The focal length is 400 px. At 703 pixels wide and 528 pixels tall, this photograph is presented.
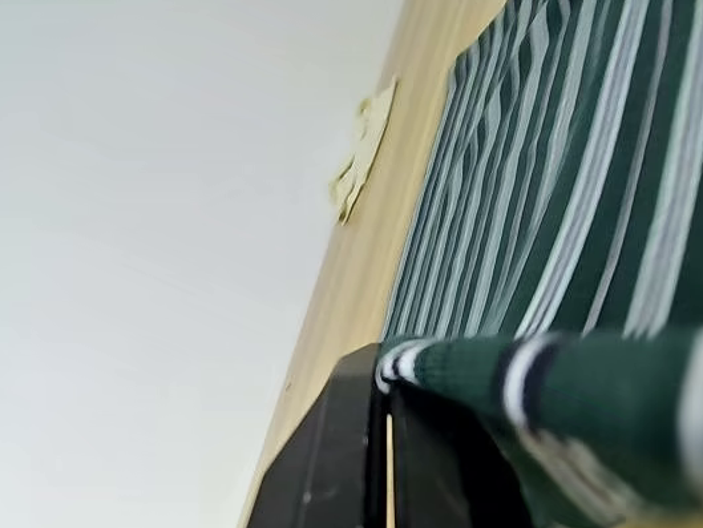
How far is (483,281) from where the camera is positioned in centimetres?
19.5

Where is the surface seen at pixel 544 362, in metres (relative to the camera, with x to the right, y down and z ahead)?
(0.035, 0.018, 0.070)

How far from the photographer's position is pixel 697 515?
74 millimetres

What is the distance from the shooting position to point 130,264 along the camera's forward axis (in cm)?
60.9

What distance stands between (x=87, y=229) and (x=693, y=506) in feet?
2.26

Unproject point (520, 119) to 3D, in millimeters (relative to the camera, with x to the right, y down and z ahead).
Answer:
(90, -76, 218)

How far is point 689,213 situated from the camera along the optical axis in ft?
0.34

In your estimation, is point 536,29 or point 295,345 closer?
point 536,29

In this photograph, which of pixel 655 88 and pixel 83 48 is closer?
pixel 655 88

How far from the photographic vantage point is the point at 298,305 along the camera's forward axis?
676mm

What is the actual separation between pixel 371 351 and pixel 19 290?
2.120 feet

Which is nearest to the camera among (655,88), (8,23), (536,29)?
(655,88)

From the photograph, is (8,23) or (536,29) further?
(8,23)

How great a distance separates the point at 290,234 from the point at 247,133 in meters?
0.17

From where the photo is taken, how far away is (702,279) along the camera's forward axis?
93 millimetres

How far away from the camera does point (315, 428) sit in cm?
6.2

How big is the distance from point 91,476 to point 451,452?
67.0cm

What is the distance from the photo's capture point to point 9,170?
0.57 m

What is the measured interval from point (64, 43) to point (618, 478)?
78.5cm

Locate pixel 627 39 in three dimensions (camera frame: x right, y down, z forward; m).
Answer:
(0.103, -0.083, 0.152)

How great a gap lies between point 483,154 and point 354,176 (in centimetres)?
39.1

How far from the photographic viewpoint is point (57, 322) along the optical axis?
1.861 ft

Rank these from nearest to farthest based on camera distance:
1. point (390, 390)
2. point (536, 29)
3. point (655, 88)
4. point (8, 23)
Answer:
point (390, 390) → point (655, 88) → point (536, 29) → point (8, 23)
